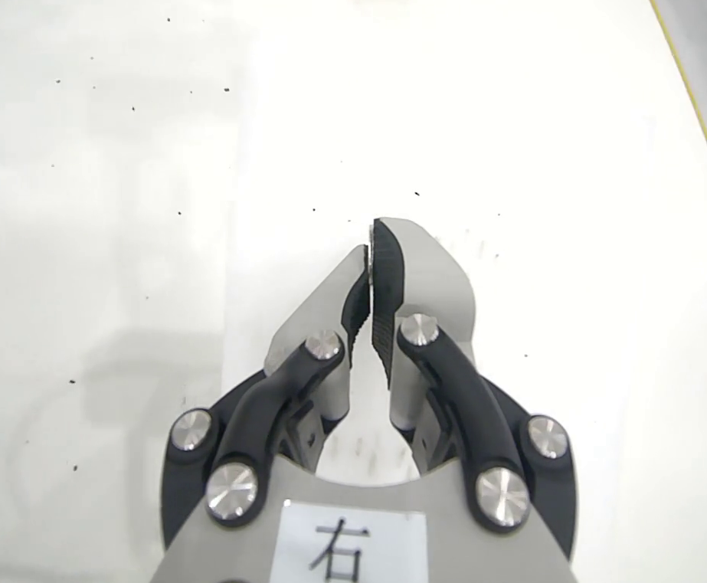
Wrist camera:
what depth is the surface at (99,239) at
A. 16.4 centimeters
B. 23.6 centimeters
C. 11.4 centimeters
A
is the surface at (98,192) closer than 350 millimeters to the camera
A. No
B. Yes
B
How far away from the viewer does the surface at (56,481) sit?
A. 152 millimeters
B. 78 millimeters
A
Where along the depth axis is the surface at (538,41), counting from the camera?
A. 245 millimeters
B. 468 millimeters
A
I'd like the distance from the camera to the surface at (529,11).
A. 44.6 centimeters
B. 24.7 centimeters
B
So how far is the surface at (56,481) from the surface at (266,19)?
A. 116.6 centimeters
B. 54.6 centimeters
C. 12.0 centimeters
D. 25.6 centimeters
D
